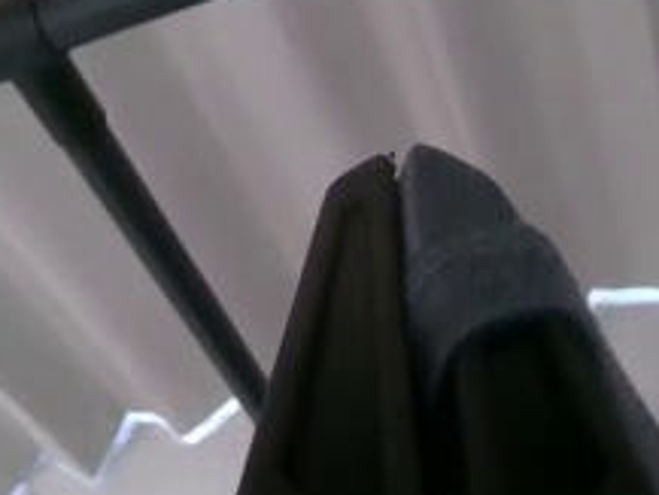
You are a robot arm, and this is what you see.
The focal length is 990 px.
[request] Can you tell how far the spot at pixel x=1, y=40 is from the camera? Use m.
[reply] Estimated at 0.369 metres.
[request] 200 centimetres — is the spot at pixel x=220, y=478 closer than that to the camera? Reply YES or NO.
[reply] YES
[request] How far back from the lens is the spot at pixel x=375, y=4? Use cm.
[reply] That's 109.6 centimetres.
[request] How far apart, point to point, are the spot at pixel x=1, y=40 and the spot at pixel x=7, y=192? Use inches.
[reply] I get 35.9 inches.
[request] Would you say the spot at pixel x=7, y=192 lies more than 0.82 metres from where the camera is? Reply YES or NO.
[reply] YES
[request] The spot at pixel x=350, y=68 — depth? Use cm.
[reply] Roughly 116.2 centimetres from the viewpoint.
